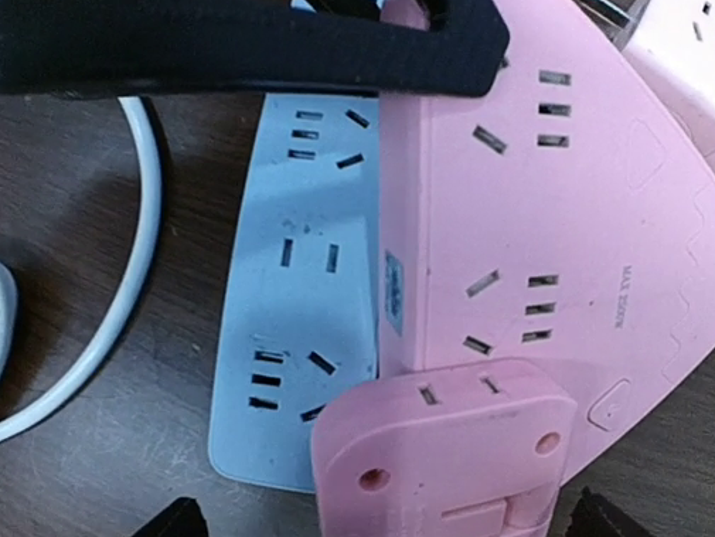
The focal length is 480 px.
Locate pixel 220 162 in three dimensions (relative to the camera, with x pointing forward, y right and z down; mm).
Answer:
(163, -49, -38)

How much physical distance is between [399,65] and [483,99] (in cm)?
2.2

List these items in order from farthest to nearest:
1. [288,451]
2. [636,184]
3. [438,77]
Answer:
[288,451] → [636,184] → [438,77]

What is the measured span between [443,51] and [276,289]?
0.079 m

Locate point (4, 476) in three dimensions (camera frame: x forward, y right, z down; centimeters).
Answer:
(14.7, -14.5, 8.3)

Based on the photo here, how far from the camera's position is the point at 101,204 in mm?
163

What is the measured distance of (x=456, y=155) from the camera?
0.083 metres

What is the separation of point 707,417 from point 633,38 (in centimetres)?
14.0

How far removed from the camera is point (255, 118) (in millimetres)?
165

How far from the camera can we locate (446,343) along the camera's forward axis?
9.3 cm

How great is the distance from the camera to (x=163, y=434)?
5.87 inches

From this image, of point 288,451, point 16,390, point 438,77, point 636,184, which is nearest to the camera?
point 438,77

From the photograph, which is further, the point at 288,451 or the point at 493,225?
the point at 288,451

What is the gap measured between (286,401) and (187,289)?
2.29 inches

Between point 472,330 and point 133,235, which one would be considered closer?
point 472,330

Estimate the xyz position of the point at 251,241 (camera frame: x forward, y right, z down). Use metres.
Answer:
(0.130, -0.029, -0.007)

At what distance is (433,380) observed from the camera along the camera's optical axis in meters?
0.089

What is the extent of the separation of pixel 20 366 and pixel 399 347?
6.02 inches

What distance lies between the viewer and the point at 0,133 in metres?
0.170

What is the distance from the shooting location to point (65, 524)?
0.472 ft

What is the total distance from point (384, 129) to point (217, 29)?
48mm

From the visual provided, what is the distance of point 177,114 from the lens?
0.548ft

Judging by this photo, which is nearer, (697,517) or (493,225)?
(493,225)
